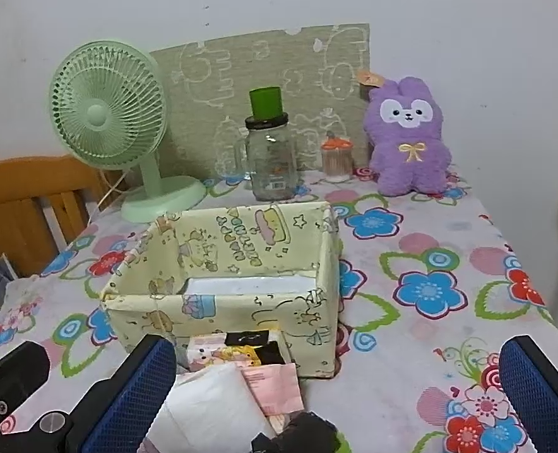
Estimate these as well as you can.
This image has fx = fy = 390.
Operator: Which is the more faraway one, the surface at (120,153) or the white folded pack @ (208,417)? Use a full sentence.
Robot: Comparing the white folded pack @ (208,417) and the surface at (120,153), the more distant object is the surface at (120,153).
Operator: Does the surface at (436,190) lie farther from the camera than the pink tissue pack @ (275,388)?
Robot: yes
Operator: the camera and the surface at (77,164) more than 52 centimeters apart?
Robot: yes
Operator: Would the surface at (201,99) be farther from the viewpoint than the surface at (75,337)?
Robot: yes
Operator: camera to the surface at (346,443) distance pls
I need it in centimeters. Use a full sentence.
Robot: The surface at (346,443) lies at roughly 25.9 centimeters from the camera.
